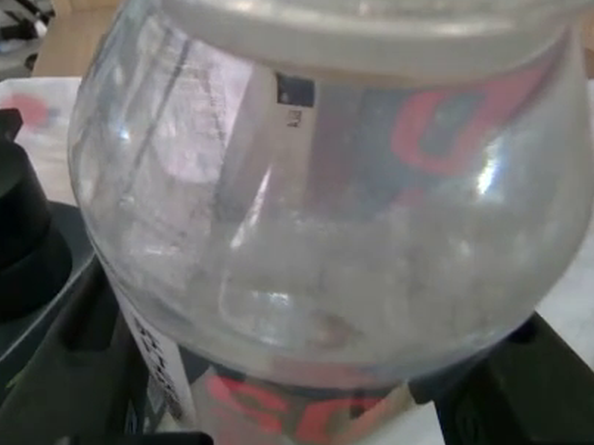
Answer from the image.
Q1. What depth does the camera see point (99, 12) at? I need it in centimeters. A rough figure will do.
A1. About 55 centimeters.

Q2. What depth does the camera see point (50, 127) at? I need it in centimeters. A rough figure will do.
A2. About 23 centimeters.

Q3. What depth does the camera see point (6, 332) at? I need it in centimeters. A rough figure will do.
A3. About 11 centimeters.

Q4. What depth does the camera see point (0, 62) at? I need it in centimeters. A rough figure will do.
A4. About 147 centimeters.

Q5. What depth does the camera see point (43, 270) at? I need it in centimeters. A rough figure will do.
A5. About 11 centimeters.

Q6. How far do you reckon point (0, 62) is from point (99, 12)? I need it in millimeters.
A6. About 1210 millimeters.

